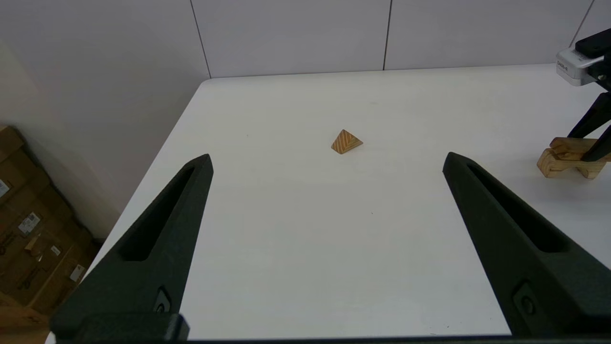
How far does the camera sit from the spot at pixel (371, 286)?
0.303 metres
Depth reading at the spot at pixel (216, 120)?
0.556 metres
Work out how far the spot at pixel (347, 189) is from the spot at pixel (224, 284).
0.191 metres
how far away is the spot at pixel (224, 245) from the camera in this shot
0.347 metres
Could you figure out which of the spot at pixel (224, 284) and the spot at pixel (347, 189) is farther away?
the spot at pixel (347, 189)
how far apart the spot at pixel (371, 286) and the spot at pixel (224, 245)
0.166 metres
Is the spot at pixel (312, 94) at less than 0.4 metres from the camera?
no
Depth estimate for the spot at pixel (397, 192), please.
0.401 metres
